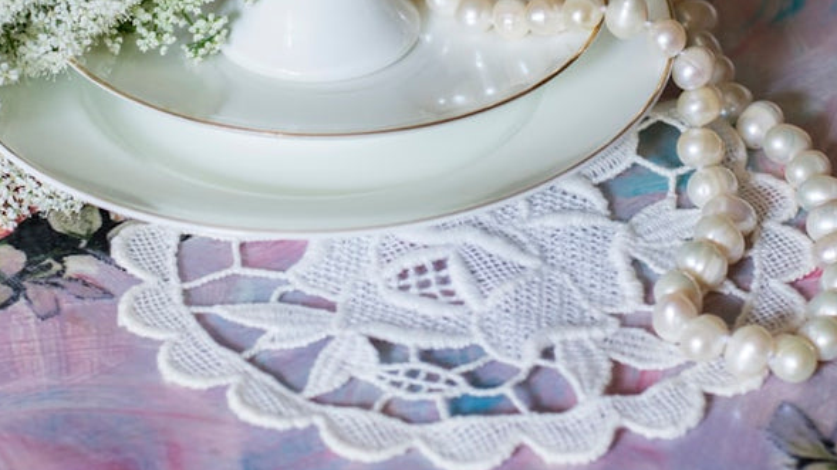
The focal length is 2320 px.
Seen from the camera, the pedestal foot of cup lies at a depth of 610 mm.
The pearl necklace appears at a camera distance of 583 mm.
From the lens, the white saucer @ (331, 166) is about 577 mm away.
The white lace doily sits 552 mm from the camera.
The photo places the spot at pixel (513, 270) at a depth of 563 mm.
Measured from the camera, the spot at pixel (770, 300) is 552 mm away.
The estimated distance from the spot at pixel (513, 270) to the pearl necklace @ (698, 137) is 61 mm.
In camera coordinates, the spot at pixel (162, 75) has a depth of 605 mm.
